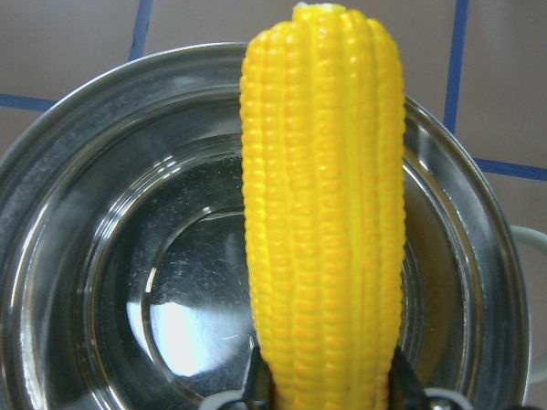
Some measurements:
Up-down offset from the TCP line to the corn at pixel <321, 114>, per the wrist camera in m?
0.091 meters up in the wrist view.
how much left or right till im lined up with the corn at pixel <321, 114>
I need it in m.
It comes to 0.004 meters left.
